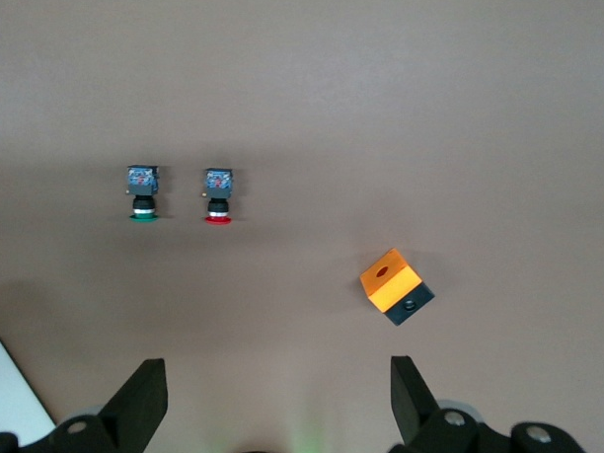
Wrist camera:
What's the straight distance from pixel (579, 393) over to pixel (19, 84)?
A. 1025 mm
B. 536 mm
A

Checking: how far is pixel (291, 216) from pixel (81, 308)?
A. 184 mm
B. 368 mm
B

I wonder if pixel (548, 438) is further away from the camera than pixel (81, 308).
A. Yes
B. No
B

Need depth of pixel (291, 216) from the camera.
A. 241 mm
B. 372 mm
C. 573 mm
C

